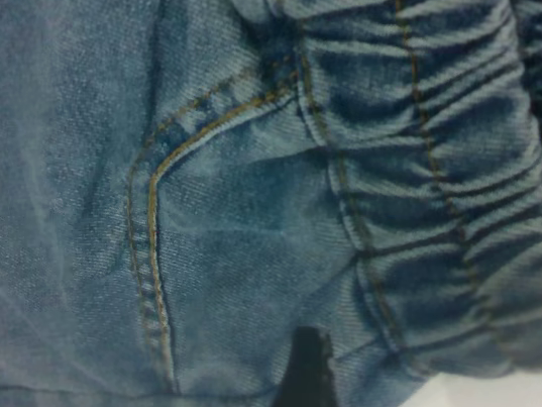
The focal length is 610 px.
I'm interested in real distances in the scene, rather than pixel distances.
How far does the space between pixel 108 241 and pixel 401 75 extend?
103mm

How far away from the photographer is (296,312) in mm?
152

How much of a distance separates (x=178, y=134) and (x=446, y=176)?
0.066 metres

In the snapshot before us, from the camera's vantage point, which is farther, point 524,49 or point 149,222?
point 149,222

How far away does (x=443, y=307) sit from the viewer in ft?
0.419

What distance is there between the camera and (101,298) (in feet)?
0.623

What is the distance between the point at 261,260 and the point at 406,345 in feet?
0.132

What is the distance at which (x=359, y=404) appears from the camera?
0.493 ft

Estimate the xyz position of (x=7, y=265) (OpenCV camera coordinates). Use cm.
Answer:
(-8.9, 2.1, 20.8)

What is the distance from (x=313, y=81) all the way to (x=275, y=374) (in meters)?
0.079

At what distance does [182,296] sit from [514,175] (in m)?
0.097

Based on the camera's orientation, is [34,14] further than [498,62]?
Yes

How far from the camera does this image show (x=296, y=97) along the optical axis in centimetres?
12.9

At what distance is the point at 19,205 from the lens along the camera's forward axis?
0.196 m

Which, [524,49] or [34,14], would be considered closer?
[524,49]

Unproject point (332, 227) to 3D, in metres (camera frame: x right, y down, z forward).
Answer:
(0.014, 0.005, 0.138)

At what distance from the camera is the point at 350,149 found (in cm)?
12.7

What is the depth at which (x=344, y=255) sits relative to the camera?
0.138 metres

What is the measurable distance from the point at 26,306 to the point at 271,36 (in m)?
0.137

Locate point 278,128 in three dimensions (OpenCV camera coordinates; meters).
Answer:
(0.002, -0.016, 0.135)

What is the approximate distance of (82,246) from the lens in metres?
0.186
